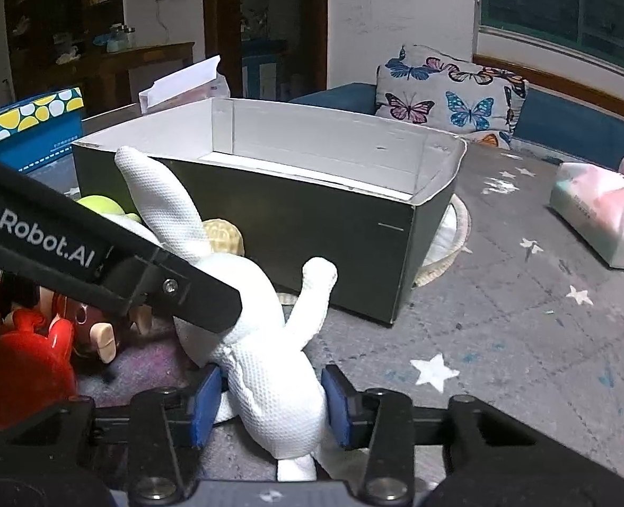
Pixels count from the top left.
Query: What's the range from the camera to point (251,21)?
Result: 333.7 cm
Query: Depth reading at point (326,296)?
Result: 16.6 cm
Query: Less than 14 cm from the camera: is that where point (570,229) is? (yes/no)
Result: no
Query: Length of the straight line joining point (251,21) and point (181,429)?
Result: 402.5 cm
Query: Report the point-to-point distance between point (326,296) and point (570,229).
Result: 31.8 cm
